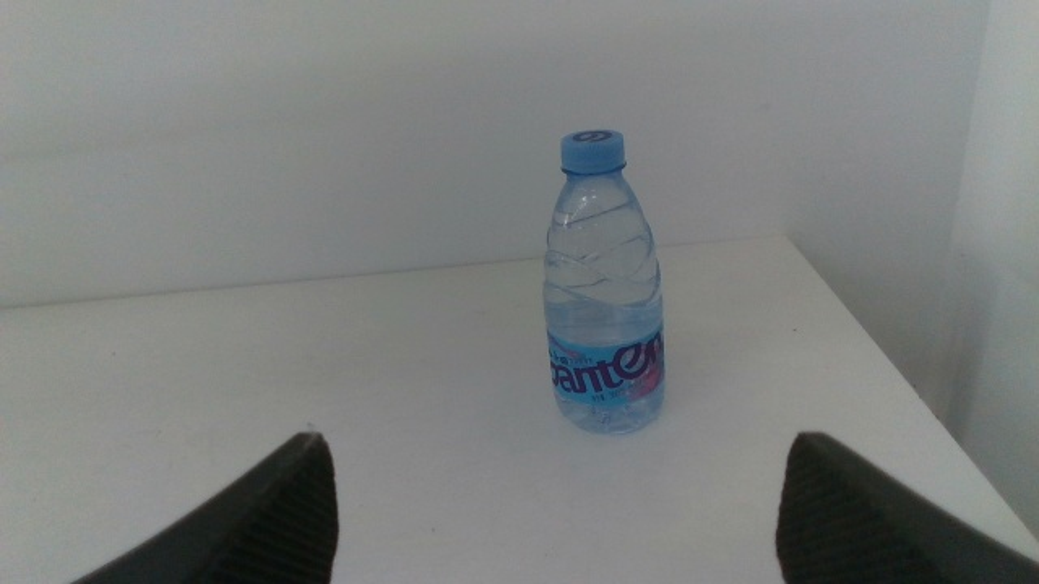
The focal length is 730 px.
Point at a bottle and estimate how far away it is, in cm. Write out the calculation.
Position in the image: (604, 302)
Edge pixels: (595, 130), (608, 432)
Apparent span = sqrt((608 - 595)^2 + (432 - 130)^2) = 302 px
True span: about 16.3 cm
Depth = focal length * true span / apparent span = 730 * 16.3 / 302 = 39.4 cm
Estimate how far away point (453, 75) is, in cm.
57.8
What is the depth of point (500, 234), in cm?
64.5
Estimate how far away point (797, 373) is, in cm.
45.2
